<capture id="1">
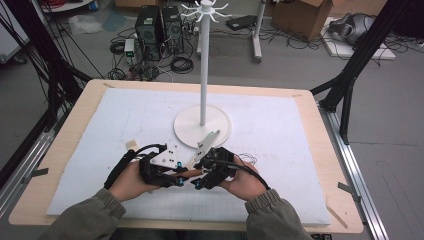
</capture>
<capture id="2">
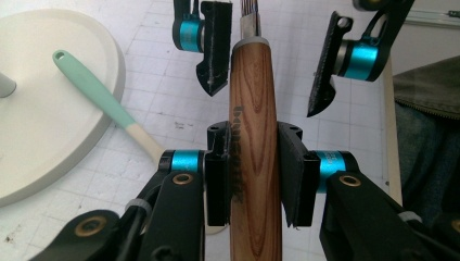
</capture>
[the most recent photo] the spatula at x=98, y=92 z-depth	191mm
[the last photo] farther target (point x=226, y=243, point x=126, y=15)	Point x=126, y=15
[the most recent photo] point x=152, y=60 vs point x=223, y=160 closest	Point x=223, y=160
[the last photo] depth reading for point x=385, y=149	176mm
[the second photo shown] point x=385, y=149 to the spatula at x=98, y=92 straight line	230mm
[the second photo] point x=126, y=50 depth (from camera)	237mm
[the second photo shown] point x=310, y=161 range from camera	67mm
